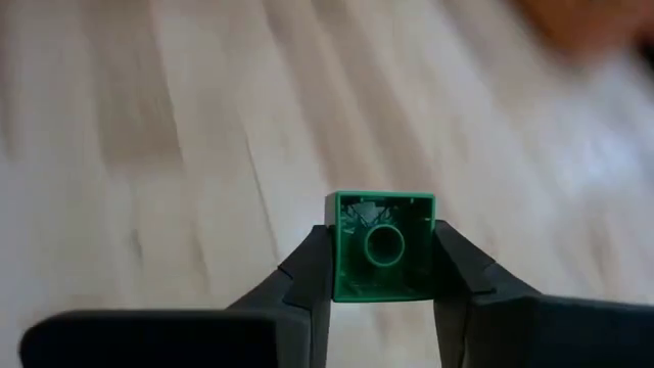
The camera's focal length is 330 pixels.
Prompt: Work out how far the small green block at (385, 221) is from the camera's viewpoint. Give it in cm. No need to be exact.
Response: I'd say 10 cm.

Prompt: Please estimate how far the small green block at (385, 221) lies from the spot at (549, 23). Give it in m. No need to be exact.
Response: They're about 0.36 m apart.

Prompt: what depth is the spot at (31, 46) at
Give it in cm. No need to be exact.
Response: 22 cm from the camera.

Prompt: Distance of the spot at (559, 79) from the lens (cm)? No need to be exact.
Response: Roughly 32 cm from the viewpoint.

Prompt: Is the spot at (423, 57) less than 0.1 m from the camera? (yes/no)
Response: No

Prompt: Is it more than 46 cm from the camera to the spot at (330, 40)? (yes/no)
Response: No

